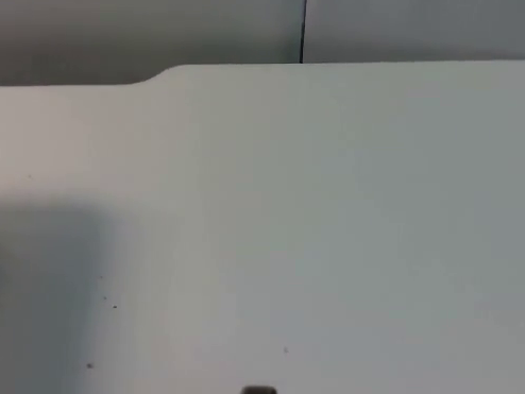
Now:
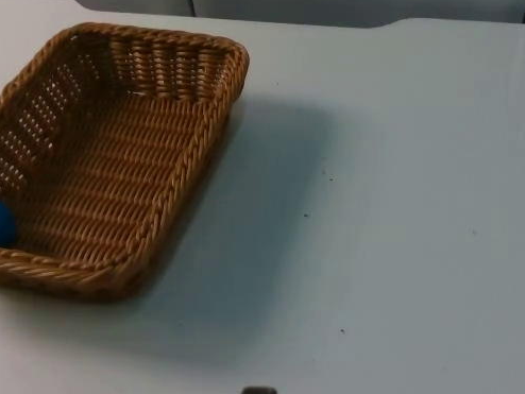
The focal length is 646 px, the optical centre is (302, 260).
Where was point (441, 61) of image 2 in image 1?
[220, 121]
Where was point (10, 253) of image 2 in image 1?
out of view
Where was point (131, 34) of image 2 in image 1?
out of view
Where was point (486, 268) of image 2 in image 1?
out of view
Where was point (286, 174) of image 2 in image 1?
[56, 308]
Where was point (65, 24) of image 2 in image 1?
out of view
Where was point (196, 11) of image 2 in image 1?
out of view
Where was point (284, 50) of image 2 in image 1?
[32, 124]
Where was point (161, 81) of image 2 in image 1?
out of view
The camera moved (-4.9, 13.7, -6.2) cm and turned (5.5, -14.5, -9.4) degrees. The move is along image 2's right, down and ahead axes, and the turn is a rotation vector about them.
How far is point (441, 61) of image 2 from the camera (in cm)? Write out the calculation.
In image 1: (220, 121)
Lens distortion: small
With the camera's turn undone = (220, 121) rotated by (-5.5, 14.5, 9.4) degrees = (402, 186)
Parallax in y = 186 − 61 = 125 px
Pixels from centre = 186 − 260 = -74 px
Depth = (focal length × move down − pixels from centre × move ahead) / parallax = (646 × 13.7 − (-74) × (-6.2)) / 125 = (8850.2 − 458.8) / 125 = 8391.4 / 125 = 67.1 cm
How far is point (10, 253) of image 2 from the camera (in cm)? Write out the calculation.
In image 1: out of view, so can't triangulate
Depth by eye ≈ 44.9 cm
